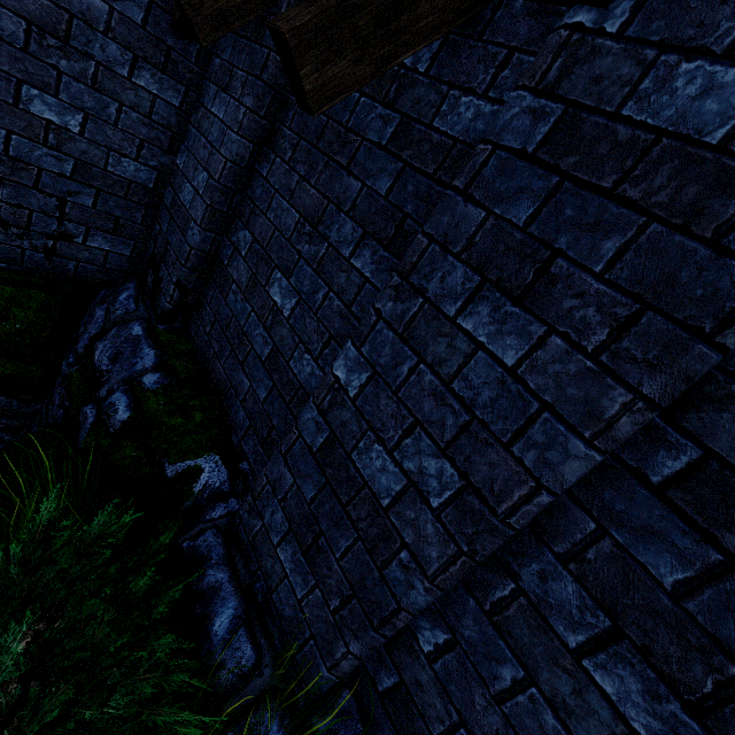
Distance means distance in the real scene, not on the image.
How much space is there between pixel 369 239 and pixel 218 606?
206cm

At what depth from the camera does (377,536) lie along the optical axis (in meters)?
1.50

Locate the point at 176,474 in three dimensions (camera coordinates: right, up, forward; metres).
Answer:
(-1.24, -0.70, 2.39)

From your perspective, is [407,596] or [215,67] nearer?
[407,596]

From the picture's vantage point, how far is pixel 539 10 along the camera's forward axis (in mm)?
1449

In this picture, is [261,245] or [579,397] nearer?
[579,397]

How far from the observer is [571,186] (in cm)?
112

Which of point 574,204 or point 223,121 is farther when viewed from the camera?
point 223,121

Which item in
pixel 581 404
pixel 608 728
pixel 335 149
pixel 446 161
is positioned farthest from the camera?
pixel 335 149

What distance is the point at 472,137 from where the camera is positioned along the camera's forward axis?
5.24 ft

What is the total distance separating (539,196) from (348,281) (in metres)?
1.07

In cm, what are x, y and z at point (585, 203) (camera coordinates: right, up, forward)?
(65, 49, 109)

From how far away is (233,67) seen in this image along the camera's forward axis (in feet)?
8.86

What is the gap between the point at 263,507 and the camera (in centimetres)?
202

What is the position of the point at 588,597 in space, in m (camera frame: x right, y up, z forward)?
(0.72, -0.75, 1.19)

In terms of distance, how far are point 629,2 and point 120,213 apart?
3980 millimetres

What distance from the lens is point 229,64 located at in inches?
108

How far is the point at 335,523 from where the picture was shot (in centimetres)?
166

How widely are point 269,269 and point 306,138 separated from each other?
2.87 feet

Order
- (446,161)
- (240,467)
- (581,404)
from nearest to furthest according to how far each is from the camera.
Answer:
1. (581,404)
2. (446,161)
3. (240,467)

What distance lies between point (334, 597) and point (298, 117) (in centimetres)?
285

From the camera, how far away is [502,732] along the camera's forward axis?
1326 millimetres

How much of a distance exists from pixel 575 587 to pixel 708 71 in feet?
4.97
